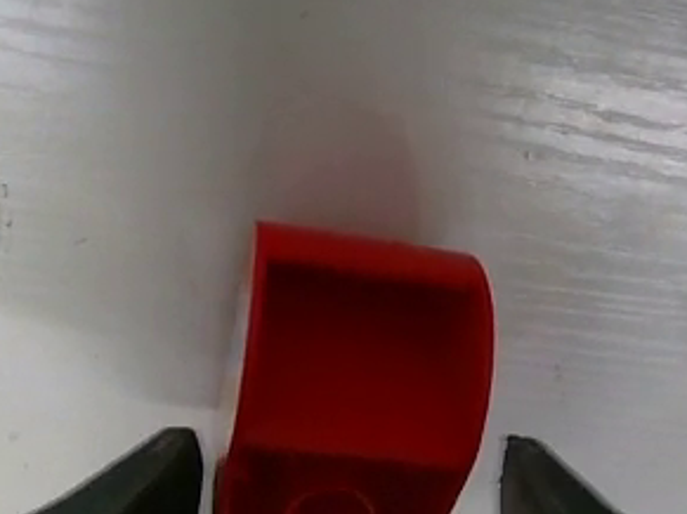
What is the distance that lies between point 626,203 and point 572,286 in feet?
0.058

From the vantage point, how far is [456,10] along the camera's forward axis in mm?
126

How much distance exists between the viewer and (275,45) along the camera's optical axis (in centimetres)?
12.8

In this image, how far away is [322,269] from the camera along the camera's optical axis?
125 mm

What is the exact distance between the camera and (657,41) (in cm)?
12.9

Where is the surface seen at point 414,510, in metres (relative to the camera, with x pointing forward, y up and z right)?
(0.118, -0.033, 0.009)

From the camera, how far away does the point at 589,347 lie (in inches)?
6.45

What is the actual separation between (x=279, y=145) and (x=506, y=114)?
0.108ft

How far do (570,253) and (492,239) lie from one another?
0.045 ft

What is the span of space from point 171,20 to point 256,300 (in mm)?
38

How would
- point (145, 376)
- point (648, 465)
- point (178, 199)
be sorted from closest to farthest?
point (178, 199) < point (145, 376) < point (648, 465)

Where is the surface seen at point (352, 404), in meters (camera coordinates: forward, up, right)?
(0.115, -0.019, 0.001)

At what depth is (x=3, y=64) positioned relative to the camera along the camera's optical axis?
128 millimetres

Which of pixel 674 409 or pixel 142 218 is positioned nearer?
pixel 142 218

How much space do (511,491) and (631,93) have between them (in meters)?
0.060

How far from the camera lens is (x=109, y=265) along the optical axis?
0.148 metres

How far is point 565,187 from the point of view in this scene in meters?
0.143

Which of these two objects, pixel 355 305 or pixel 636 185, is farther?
pixel 636 185

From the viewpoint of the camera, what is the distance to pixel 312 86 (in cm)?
13.1

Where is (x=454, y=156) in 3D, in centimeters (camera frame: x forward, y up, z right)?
(13.9, 1.5, 1.7)

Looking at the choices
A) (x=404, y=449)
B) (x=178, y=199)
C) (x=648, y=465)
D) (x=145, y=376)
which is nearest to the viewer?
(x=404, y=449)

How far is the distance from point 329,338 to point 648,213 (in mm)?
60
